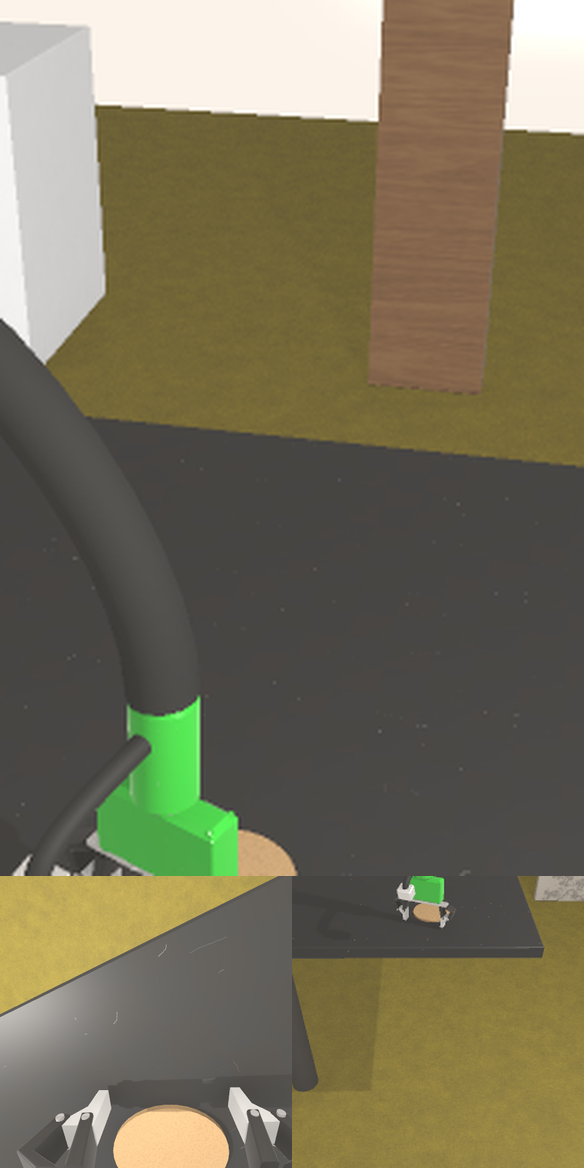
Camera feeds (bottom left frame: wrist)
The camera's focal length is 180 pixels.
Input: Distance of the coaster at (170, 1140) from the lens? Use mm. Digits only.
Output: 141
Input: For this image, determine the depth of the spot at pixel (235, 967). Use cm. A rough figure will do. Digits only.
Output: 10
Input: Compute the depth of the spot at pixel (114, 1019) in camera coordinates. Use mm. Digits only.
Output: 120
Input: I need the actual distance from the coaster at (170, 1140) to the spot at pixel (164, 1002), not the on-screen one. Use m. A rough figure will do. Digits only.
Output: 0.11
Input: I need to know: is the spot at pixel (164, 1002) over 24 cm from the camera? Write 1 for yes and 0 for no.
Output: 0
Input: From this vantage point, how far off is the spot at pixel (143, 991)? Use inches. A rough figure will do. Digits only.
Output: 4
